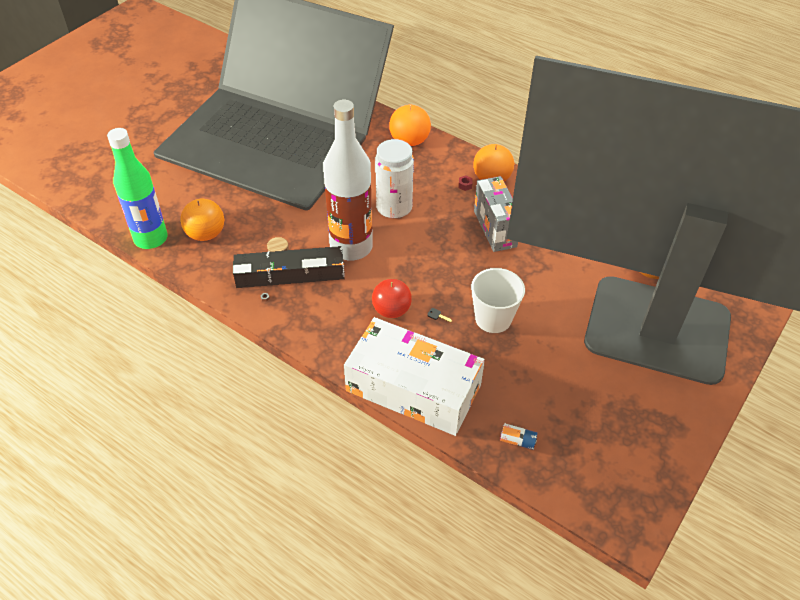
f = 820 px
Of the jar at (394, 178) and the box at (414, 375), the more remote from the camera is the jar.
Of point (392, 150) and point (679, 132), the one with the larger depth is point (392, 150).
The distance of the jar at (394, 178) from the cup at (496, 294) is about 0.9 feet.
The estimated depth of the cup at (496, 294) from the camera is 4.4 feet.
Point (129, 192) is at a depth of 4.4 feet.
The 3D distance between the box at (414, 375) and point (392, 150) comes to 1.4 feet.
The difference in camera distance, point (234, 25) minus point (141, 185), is 1.1 feet.
